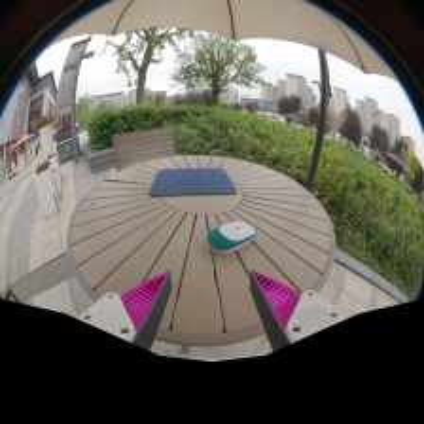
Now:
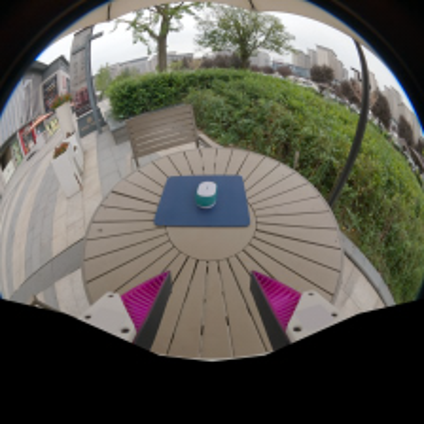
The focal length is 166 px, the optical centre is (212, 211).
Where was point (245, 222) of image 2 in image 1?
[232, 191]
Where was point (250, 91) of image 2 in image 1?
[221, 124]
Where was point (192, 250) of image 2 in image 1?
[189, 209]
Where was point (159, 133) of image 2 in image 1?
[142, 151]
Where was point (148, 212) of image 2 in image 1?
[142, 189]
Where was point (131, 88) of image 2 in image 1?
[111, 117]
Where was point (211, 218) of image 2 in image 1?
[202, 189]
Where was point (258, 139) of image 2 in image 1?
hidden
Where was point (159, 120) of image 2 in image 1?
[143, 138]
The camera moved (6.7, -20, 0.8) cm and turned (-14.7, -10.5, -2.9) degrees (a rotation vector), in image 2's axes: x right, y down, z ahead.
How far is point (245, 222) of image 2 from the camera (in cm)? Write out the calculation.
Match in image 1: (232, 191)
Lens distortion: small
Without the rotation = (232, 191) rotated by (14.7, 10.5, 2.9) degrees = (269, 145)
Parallax in y = 145 - 222 = -77 px
Pixels from centre = 145 - 211 = -66 px
Depth = (focal length * move down - pixels from centre * move ahead) / parallax = (166 * (-20) - (-66) * 0.8) / (-77) = (-3320 - (-52.8)) / (-77) = -3267.2 / (-77) = 42.4 cm
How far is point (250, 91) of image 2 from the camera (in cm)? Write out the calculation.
Match in image 1: (221, 124)
Lens distortion: too large to triangulate
Estimated depth ≈ 207.7 cm
